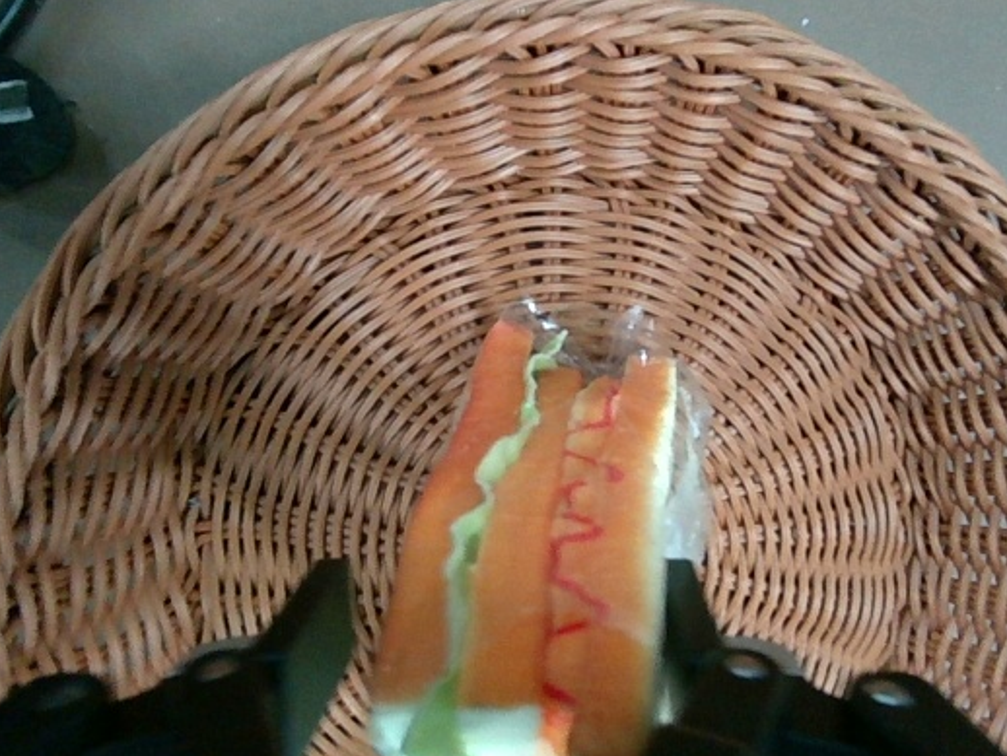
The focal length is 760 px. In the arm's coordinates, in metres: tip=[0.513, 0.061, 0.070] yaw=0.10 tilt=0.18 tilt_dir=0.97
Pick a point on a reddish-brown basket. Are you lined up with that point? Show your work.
Reddish-brown basket: at (216, 399)
Going straight down, the gripper lands at: (509, 591)
Gap right in the image: about -0.078 m
Gap up in the image: about 0.038 m
Image right, in the arm's axes = (cos(yaw), sin(yaw)) = (cos(0.10), sin(0.10)) = (0.995, 0.100)
Image up, in the arm's axes = (-sin(yaw), cos(yaw)) = (-0.100, 0.995)
Move = gap right * image right + gap up * image up = -0.078 * (0.995, 0.100) + 0.038 * (-0.100, 0.995) = (-0.081, 0.030) m
Goal = tip + move = (0.513, 0.061) + (-0.081, 0.030) = (0.432, 0.091) m
Distance to move = sqrt((-0.081)^2 + 0.030^2) = 0.086 m
Lined up (within 0.02 m)? 0.086 >= 0.02, so no
